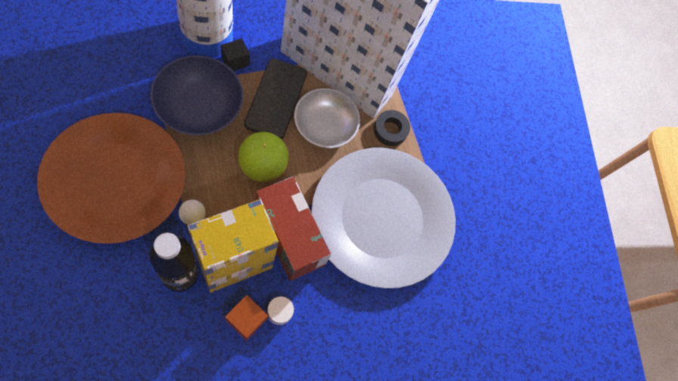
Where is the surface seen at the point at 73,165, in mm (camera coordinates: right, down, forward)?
(-410, -39, 896)

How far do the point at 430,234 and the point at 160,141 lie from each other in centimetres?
45.8

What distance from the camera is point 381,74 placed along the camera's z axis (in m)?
0.90

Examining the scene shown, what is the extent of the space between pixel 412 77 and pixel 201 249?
1.734ft

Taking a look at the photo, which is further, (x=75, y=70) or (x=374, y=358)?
(x=75, y=70)

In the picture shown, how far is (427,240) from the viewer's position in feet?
3.10

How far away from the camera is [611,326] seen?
3.129ft

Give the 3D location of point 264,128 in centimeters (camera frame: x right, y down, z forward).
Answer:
(-12.4, -10.4, 96.6)

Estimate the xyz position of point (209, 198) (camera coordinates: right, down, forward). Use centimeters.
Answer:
(-20.5, 1.3, 91.7)

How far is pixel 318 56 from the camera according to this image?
0.97 m

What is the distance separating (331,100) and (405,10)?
27.5 centimetres

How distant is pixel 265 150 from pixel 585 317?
585 millimetres

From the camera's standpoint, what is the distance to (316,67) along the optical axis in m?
1.00

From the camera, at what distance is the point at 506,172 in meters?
1.02

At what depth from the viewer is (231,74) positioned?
0.96 metres

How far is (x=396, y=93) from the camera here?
1040mm

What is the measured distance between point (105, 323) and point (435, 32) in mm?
762

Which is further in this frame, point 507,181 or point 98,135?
point 507,181

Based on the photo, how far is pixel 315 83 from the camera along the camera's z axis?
1.02m

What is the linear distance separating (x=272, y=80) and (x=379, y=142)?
0.700 ft
